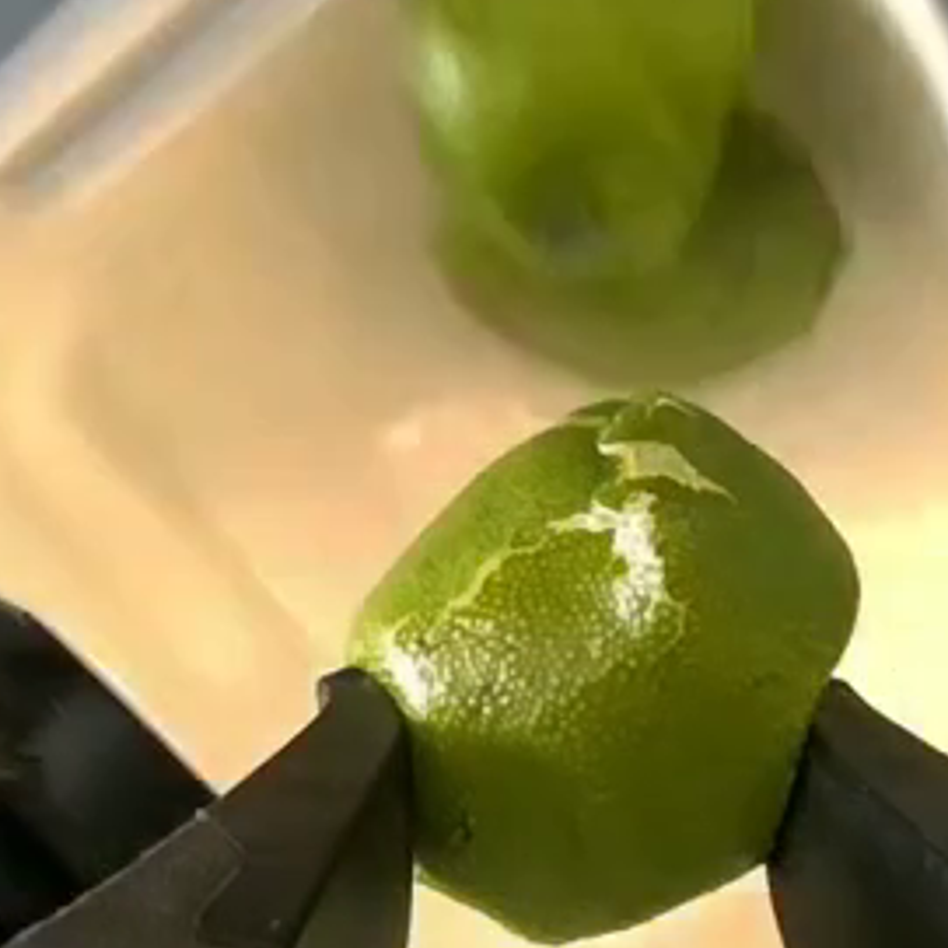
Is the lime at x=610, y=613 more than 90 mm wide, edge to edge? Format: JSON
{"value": false}
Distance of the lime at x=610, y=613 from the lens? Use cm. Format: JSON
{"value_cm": 8.7}
